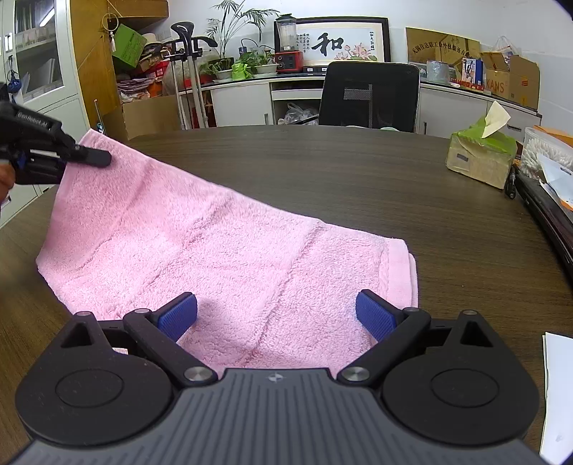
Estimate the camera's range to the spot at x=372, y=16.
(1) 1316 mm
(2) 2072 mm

(1)

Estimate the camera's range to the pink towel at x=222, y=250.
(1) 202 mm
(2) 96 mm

(1)

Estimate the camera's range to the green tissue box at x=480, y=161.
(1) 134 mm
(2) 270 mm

(2)

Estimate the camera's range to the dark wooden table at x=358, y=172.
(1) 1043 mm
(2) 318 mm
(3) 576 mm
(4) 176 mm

(2)

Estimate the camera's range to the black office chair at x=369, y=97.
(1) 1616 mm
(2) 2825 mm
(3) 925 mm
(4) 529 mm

(3)

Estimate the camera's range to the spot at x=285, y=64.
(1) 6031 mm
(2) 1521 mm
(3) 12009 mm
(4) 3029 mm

(2)

